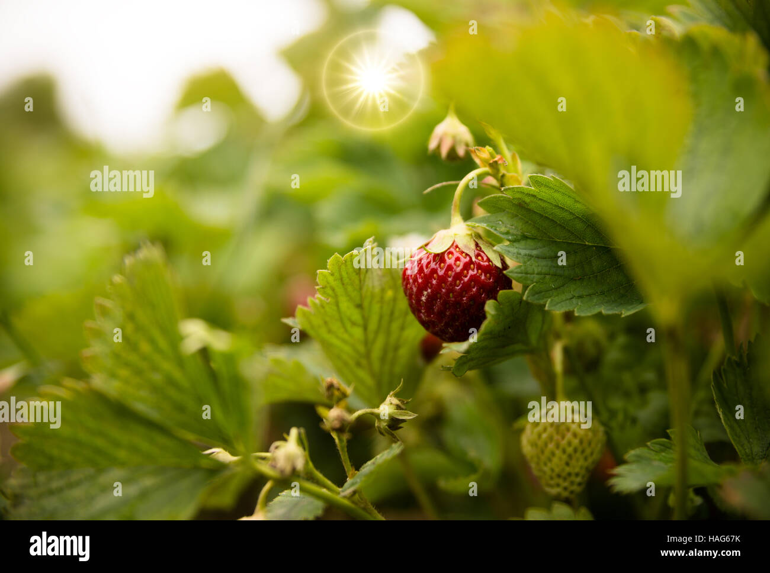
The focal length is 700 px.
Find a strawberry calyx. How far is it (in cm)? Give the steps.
Location: (462, 228)
Edges: (462, 251), (468, 173)
Apparent size = sqrt((468 - 462)**2 + (251 - 173)**2) = 78 px
Actual size ~ 1.8 cm
Depth = focal length * actual size / apparent size = 700 * 1.8 / 78 = 16.2 cm
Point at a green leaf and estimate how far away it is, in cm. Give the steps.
Location: (104, 463)
Edges: (12, 451), (218, 475)
Apparent size = sqrt((218 - 12)**2 + (475 - 451)**2) = 207 px
Actual size ~ 5.0 cm
Depth = focal length * actual size / apparent size = 700 * 5.0 / 207 = 16.9 cm
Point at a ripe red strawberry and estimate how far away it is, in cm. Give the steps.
Location: (456, 267)
Edges: (438, 336), (489, 147)
Apparent size = sqrt((489 - 438)**2 + (336 - 147)**2) = 196 px
Actual size ~ 4.5 cm
Depth = focal length * actual size / apparent size = 700 * 4.5 / 196 = 16.1 cm
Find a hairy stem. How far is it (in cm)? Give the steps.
Location: (678, 414)
Edges: (675, 326), (683, 518)
Apparent size = sqrt((683 - 675)**2 + (518 - 326)**2) = 192 px
Actual size ~ 3.3 cm
Depth = focal length * actual size / apparent size = 700 * 3.3 / 192 = 12.0 cm
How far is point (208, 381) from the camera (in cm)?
17.1
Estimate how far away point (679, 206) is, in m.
0.120
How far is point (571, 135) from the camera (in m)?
0.114
